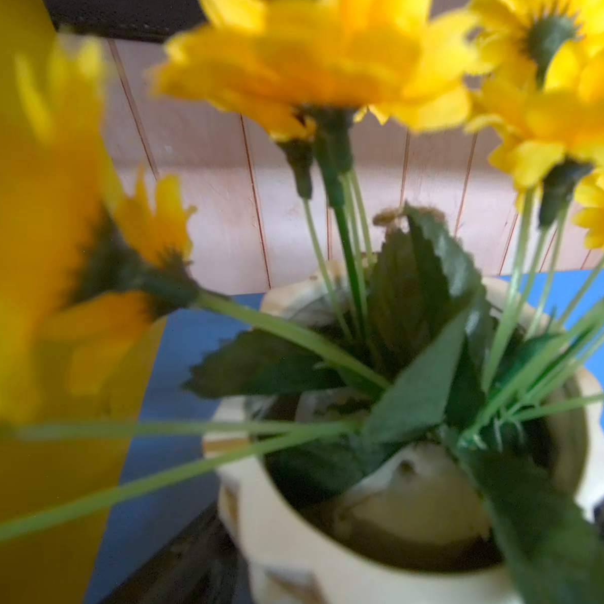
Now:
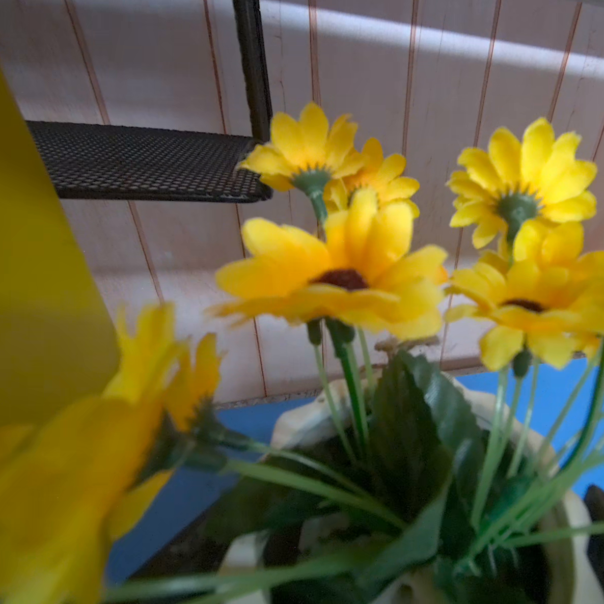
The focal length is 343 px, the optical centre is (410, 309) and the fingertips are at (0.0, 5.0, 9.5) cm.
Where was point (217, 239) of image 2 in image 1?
[218, 131]
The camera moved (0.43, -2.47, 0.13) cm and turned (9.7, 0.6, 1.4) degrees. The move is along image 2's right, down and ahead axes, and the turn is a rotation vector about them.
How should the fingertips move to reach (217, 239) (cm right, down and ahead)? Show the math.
In image 1: (218, 131)
Lens distortion: small, but non-square pixels can throw off triangulation
Depth ~ 28.4 cm
Right of the camera ~ -16.0 cm
Down from the camera ~ -5.5 cm
From the fingertips = (right, down, depth) - fingertips = (-16.0, -5.5, 28.4) - (0.0, 5.0, 9.5) = (-16.0, -10.5, 18.9) cm
Would closing now pinch that exact spot? no
